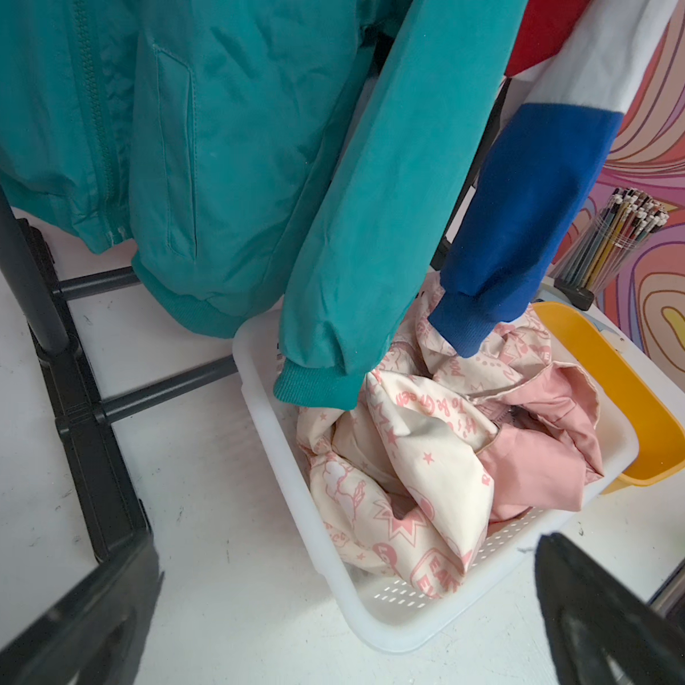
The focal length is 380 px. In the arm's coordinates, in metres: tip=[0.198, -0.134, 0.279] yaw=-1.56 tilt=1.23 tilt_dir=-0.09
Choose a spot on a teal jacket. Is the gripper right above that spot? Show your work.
Teal jacket: at (162, 117)
Where the gripper would land: (241, 662)
Offset right in the picture ≈ -0.102 m
Offset up in the picture ≈ 0.198 m
Picture right, in the arm's axes = (cos(yaw), sin(yaw)) = (cos(-1.56), sin(-1.56)) = (0.011, -1.000)
Picture up, in the arm's axes = (-sin(yaw), cos(yaw)) = (1.000, 0.011)
Move = offset right * picture right + offset up * picture up = -0.102 * (0.011, -1.000) + 0.198 * (1.000, 0.011) = (0.197, 0.104) m
Goal = tip + move = (0.198, -0.134) + (0.197, 0.104) = (0.395, -0.030) m
Distance to move = sqrt(0.197^2 + 0.104^2) = 0.223 m
Lined up (within 0.02 m)? 0.223 >= 0.02, so no
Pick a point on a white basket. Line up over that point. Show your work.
White basket: at (390, 615)
Where the gripper would land: (241, 662)
Offset right in the picture ≈ 0.079 m
Offset up in the picture ≈ 0.015 m
Picture right, in the arm's axes = (cos(yaw), sin(yaw)) = (cos(-1.56), sin(-1.56)) = (0.011, -1.000)
Picture up, in the arm's axes = (-sin(yaw), cos(yaw)) = (1.000, 0.011)
Move = offset right * picture right + offset up * picture up = 0.079 * (0.011, -1.000) + 0.015 * (1.000, 0.011) = (0.016, -0.079) m
Goal = tip + move = (0.198, -0.134) + (0.016, -0.079) = (0.214, -0.213) m
Distance to move = sqrt(0.016^2 + (-0.079)^2) = 0.081 m
Lined up to begin with (within 0.02 m)? 0.081 >= 0.02, so no
